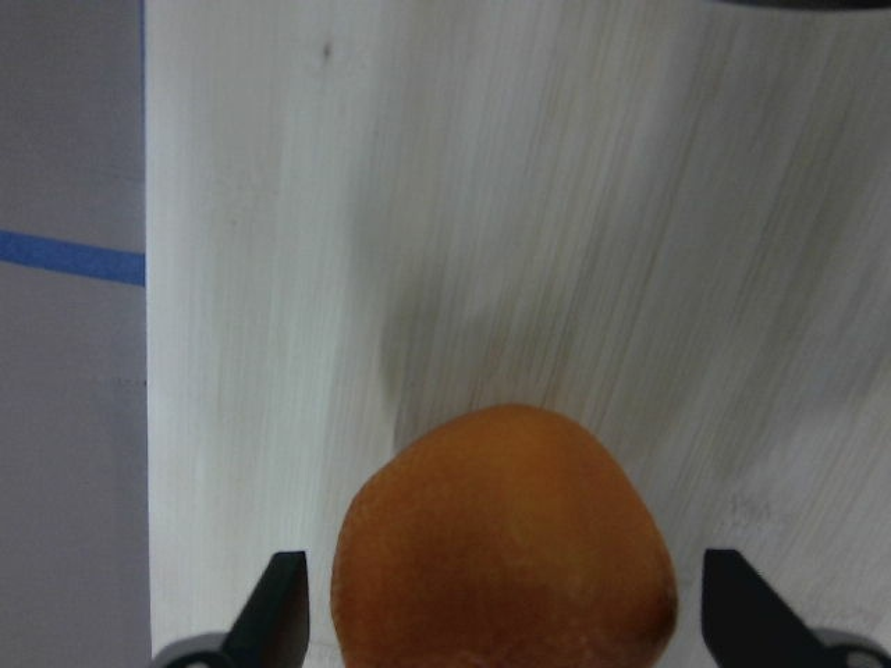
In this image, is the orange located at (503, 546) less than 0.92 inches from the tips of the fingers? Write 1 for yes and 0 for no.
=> 0
